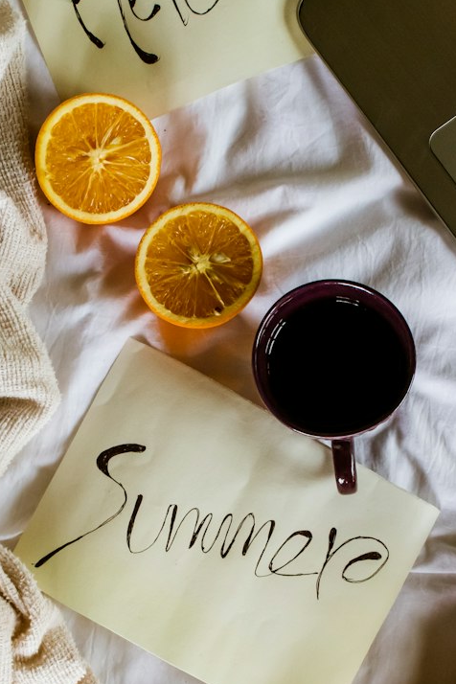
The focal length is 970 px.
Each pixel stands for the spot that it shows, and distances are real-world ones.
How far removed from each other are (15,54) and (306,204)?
0.26 m

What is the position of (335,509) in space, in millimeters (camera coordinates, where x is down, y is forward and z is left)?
(135, 765, -87)

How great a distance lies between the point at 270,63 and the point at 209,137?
0.08 meters

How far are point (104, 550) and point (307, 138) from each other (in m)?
0.37

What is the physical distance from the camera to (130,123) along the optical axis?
0.77 m

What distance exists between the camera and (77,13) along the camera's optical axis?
81cm

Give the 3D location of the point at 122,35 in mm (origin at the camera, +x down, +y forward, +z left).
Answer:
(-243, 814, 85)

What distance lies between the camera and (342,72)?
78 centimetres

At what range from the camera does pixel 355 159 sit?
800 mm

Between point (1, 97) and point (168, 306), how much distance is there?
0.21 metres

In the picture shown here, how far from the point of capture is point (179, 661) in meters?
0.74

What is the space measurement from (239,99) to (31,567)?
42 cm

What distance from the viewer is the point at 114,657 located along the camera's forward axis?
76 centimetres

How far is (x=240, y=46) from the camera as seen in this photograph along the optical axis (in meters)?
0.81

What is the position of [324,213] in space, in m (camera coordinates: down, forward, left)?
(-0.10, 0.80, -0.08)

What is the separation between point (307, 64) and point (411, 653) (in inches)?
19.0

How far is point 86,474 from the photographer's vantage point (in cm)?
77

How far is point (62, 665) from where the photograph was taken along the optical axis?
2.37 feet
